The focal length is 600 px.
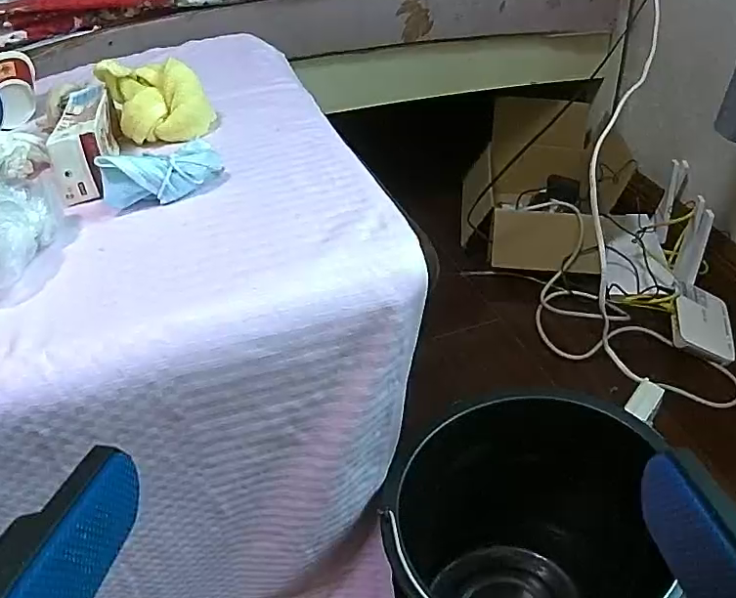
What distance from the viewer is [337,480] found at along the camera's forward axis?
0.382 m

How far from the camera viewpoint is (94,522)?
0.099 m

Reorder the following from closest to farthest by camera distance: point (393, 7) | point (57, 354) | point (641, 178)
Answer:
1. point (57, 354)
2. point (393, 7)
3. point (641, 178)

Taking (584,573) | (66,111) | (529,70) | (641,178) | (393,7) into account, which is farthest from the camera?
(641,178)

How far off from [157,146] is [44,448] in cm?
25.5

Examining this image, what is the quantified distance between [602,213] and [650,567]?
26.93 inches

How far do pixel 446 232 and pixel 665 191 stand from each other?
45.0cm

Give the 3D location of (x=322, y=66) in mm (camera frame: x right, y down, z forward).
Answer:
(-71, -349, 857)

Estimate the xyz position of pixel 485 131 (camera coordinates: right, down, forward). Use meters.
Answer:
(0.254, -0.364, 1.254)

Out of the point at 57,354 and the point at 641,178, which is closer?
the point at 57,354

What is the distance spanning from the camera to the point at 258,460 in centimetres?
35.0

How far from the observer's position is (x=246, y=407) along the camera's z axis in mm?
319

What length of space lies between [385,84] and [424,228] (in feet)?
1.006

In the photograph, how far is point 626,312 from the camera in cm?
92.0

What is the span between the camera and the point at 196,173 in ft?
1.201

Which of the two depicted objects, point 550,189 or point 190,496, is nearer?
point 190,496

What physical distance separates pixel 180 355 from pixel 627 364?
0.733 m

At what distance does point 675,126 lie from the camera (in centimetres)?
100.4

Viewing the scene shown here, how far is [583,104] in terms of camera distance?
109.4 centimetres

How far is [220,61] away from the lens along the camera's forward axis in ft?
1.993

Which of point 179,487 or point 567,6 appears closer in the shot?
point 179,487

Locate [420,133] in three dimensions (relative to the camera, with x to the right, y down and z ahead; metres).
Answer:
(0.123, -0.389, 1.373)

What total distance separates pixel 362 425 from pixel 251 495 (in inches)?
3.51
